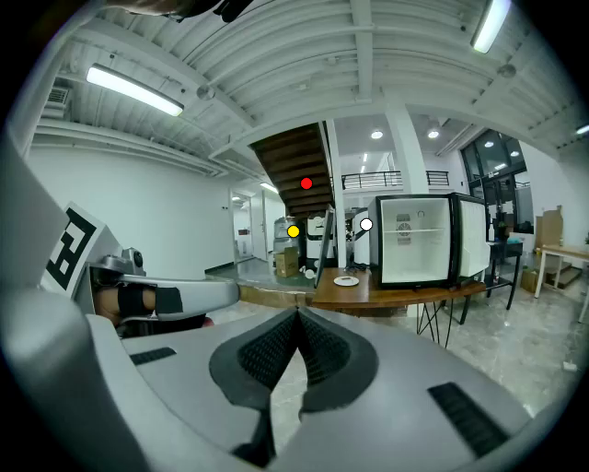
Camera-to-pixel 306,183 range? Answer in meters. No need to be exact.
5.1 meters
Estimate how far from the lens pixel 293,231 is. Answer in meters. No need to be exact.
4.6 meters
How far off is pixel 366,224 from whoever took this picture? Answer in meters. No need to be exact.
2.7 meters
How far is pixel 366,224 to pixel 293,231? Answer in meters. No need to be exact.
2.5 meters
